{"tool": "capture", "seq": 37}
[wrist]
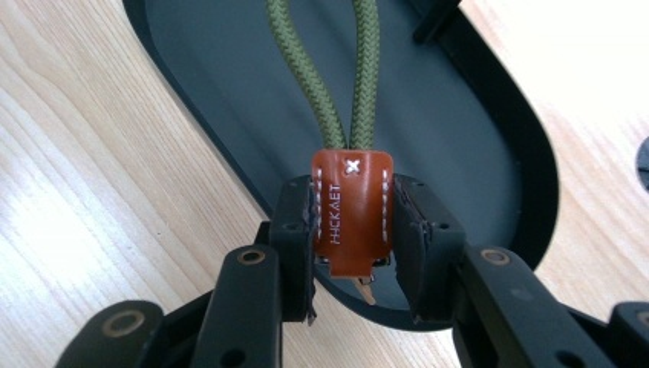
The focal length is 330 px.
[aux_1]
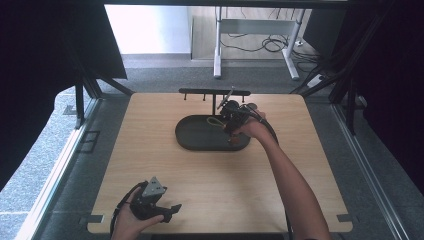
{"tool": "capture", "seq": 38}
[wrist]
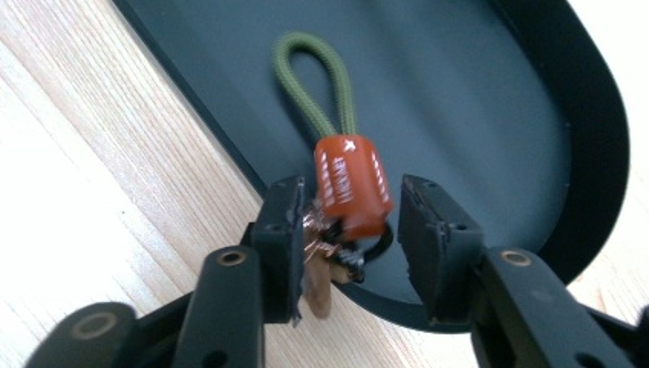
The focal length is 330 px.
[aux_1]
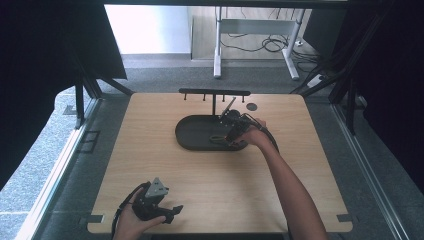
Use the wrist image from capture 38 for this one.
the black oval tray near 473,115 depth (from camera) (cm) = 16.9
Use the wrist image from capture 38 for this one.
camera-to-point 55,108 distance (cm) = 15.6
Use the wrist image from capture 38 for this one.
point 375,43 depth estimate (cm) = 16.6
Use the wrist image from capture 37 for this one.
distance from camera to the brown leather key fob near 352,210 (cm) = 9.6
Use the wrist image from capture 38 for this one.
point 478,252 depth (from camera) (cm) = 7.3
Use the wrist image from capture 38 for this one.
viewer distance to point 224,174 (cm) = 16.2
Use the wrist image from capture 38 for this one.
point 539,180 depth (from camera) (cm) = 17.1
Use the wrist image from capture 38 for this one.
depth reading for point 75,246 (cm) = 15.6
